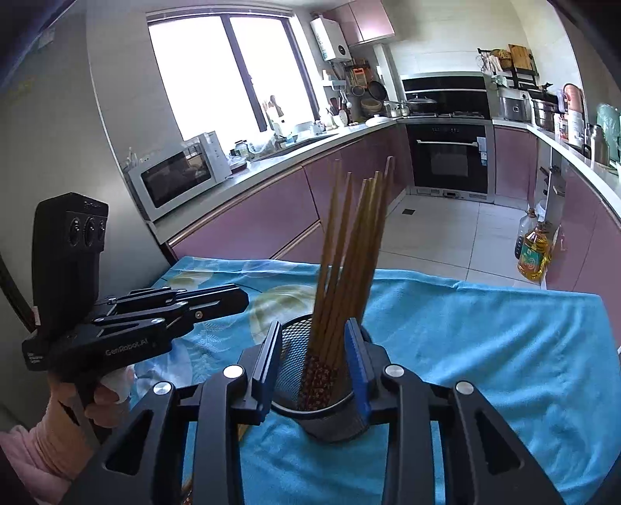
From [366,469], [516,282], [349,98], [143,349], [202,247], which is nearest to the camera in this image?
[143,349]

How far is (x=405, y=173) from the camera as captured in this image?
2082mm

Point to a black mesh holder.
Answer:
(295, 373)

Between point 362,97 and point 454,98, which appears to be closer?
point 454,98

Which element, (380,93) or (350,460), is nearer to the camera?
(350,460)

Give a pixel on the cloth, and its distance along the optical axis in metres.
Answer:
(485, 350), 0.196 metres

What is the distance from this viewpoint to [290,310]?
13.57 inches

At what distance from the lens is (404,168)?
6.730 ft

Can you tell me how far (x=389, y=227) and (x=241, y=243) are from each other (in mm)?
1292

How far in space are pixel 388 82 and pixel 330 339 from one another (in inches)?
111.19

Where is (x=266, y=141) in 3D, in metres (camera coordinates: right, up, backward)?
(-0.298, 0.850, -1.419)

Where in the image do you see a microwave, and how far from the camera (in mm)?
(175, 179), 819 mm

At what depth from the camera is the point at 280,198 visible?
3.397 feet

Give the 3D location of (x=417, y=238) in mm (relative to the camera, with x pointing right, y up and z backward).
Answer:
(770, 221, -1612)

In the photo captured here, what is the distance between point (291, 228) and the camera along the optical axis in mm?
1129

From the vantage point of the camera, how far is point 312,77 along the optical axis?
1.76 metres

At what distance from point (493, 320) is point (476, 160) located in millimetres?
2049

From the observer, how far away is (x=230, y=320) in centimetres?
36.0

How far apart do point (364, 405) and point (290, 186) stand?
1091mm

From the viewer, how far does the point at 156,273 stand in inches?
23.46
